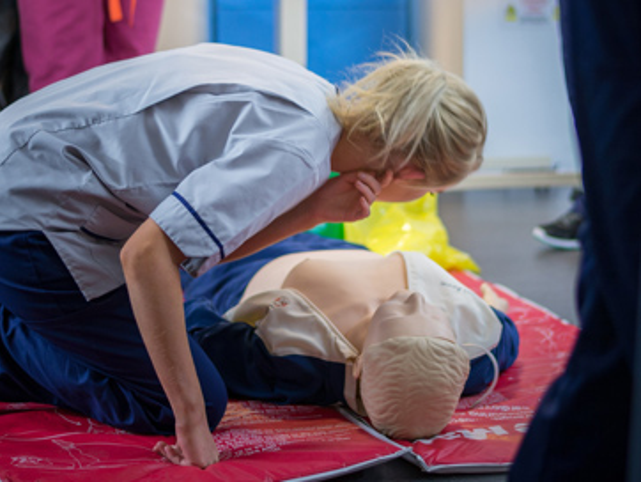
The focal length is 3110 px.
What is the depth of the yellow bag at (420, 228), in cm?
614.0
